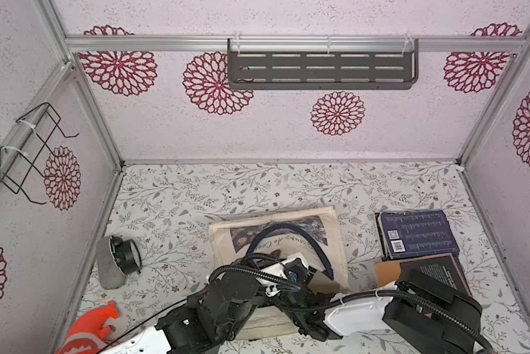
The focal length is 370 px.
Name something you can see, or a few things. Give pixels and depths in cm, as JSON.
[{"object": "blue book held upright", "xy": [400, 232], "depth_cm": 99.6}, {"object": "red toy figure", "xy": [87, 335], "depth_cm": 79.5}]
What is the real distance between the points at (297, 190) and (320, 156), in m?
0.184
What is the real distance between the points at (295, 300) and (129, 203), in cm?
67.0
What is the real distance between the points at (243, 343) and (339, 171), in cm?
62.4
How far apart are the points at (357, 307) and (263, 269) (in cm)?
16.9
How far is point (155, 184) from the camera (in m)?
1.179
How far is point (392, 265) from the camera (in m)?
0.922
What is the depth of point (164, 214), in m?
1.103
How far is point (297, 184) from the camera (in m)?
1.179
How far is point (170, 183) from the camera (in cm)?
117.9
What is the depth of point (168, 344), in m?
0.519
